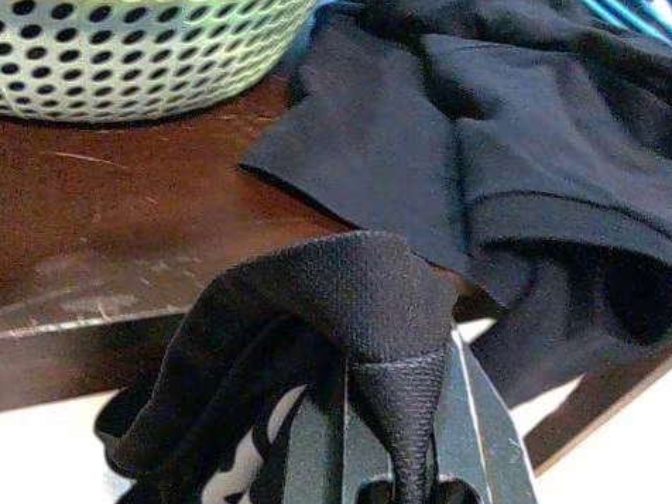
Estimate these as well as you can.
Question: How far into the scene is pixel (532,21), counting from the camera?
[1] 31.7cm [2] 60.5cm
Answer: [1]

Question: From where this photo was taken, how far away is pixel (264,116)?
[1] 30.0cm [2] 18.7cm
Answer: [1]

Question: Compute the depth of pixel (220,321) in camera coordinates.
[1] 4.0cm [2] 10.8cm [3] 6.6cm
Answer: [2]

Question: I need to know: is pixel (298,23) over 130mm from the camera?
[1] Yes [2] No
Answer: [1]

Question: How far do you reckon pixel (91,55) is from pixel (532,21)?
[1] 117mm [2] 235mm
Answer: [2]

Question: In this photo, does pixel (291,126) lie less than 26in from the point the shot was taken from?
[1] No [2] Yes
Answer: [2]

